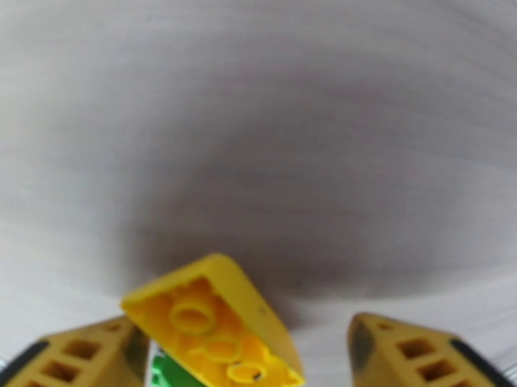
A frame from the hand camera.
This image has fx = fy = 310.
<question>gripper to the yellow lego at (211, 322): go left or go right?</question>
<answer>left</answer>
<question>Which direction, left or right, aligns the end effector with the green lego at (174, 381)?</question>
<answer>left</answer>
